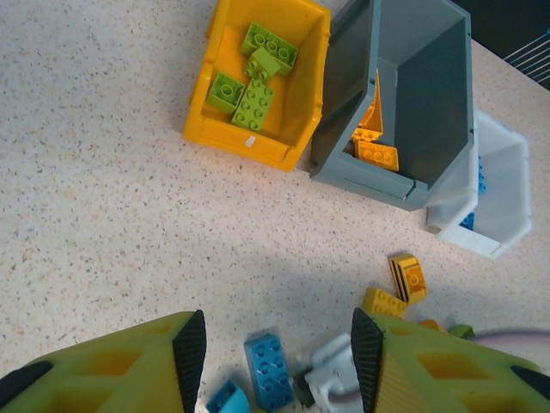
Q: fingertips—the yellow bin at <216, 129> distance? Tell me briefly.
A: The separation between the fingertips and the yellow bin at <216, 129> measures 26 cm.
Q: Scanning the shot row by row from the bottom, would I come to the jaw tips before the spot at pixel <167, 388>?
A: No.
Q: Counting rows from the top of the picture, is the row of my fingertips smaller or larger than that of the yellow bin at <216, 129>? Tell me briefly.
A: The row number is larger for the fingertips.
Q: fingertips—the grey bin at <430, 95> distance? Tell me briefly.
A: The separation between the fingertips and the grey bin at <430, 95> measures 44 cm.
